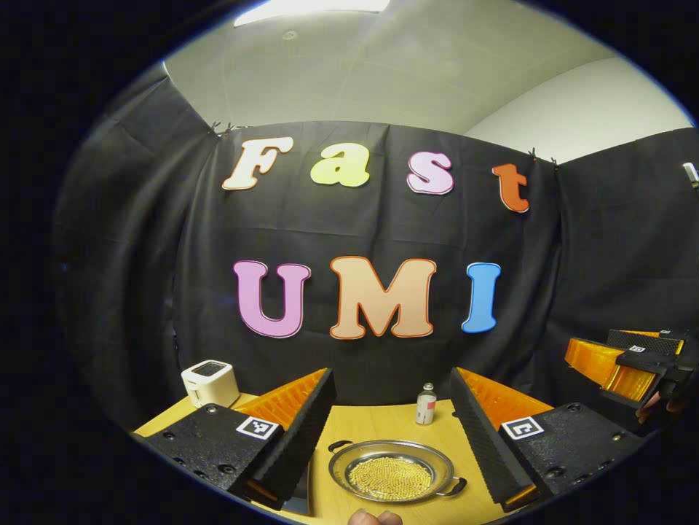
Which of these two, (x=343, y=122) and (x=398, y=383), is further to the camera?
(x=343, y=122)

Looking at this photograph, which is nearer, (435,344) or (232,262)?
(435,344)

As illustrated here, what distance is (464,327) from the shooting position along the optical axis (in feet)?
2.405

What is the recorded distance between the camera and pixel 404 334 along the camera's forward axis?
73.3 centimetres

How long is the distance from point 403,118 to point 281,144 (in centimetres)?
160.4

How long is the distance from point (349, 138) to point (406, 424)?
1.244 meters

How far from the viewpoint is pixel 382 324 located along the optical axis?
0.741m

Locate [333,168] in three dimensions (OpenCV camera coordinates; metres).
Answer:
(-0.074, -0.413, 0.840)

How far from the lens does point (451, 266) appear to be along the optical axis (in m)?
0.766

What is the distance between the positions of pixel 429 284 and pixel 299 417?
73.2cm

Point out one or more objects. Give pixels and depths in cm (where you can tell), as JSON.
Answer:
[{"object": "pot", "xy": [392, 476]}, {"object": "white box-like appliance", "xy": [210, 382]}, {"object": "small bottle", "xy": [426, 405], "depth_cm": 54.0}]

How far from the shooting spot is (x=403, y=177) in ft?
2.702

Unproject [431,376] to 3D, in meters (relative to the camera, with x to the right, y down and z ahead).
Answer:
(0.280, 0.477, 0.719)

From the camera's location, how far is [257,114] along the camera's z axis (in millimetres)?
1886

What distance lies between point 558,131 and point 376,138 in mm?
1029

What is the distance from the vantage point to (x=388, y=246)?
78.8 cm

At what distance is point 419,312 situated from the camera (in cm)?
73.9

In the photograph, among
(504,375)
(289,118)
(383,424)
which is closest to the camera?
(383,424)
